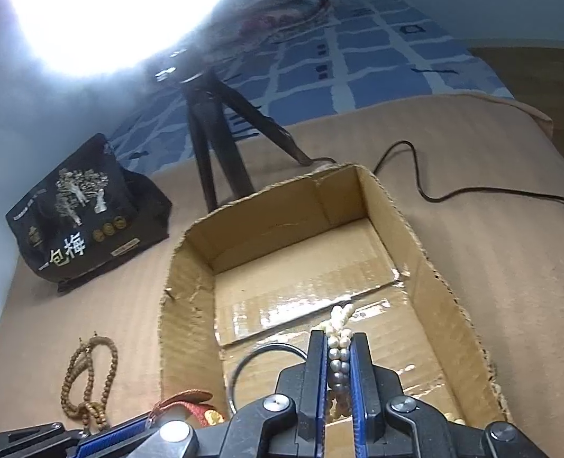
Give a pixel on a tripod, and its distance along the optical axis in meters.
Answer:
(214, 142), 0.268 meters

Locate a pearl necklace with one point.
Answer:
[342, 319]

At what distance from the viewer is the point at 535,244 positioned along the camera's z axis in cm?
20.4

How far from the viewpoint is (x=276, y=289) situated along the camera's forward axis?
0.266m

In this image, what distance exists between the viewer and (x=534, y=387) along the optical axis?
0.463ft

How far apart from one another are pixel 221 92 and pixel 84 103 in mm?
850

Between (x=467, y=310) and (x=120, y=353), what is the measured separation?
327mm

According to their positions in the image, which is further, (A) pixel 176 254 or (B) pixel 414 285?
(A) pixel 176 254

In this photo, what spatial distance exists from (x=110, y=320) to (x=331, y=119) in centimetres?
38.0

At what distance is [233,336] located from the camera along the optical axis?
0.820ft

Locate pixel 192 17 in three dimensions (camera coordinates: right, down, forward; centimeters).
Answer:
(-7.1, -15.4, 19.5)

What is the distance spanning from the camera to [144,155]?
2.087 ft

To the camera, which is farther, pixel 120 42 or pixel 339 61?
pixel 339 61

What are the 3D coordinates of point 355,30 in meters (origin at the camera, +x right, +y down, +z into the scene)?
(0.178, -0.546, 0.754)

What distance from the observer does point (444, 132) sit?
33.1 cm

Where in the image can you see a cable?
(485, 189)

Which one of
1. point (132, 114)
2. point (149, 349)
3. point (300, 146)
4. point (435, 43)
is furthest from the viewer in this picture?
point (132, 114)

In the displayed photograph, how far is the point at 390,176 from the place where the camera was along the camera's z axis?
0.312 meters

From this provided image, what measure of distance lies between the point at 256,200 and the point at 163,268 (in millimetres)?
160

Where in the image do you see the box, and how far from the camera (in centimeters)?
[446,290], 15.2 centimeters

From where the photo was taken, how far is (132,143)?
74.5 centimetres
